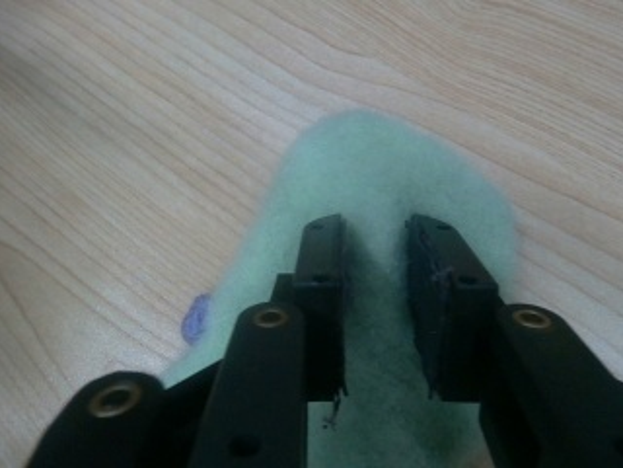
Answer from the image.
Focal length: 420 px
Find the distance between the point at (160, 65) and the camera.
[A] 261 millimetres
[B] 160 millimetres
[B]

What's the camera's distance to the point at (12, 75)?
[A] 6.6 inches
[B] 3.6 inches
[A]

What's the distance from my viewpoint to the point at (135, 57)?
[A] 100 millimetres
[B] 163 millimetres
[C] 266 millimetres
[B]

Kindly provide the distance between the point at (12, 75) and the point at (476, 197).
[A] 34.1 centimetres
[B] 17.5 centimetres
[B]

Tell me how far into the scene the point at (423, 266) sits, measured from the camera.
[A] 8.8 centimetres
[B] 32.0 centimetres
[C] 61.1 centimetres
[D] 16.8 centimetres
[A]

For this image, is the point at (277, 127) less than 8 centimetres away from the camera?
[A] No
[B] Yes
[A]

